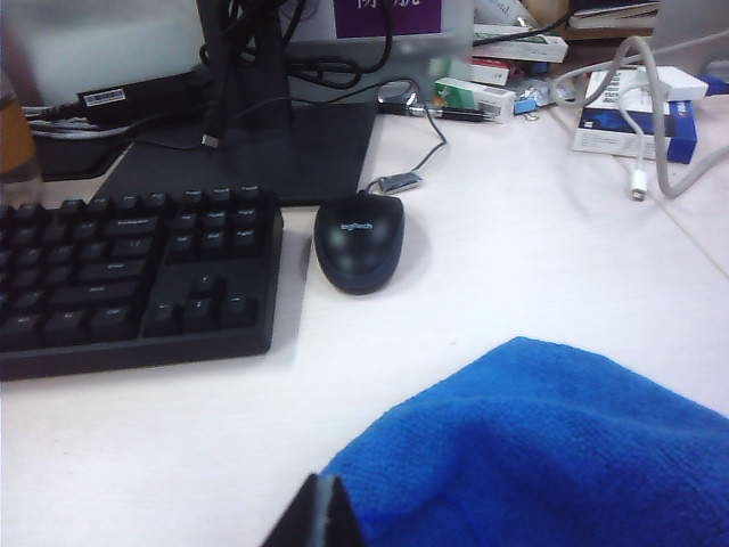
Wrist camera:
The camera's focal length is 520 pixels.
[request] Would the gripper still be short of the black keyboard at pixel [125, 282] after advancing 0.1 m in the direction it points?
[reply] yes
[request] How much further along its pointing direction must the tool tip go to reach the level of the black mouse in metres? Leave out the unit.
[reply] 0.238
[request] Does the black keyboard lie on the left-hand or right-hand side of the gripper?
[reply] left
[request] Does the hand's line of travel pass the black mouse at a distance of 0.04 m or less?
[reply] no
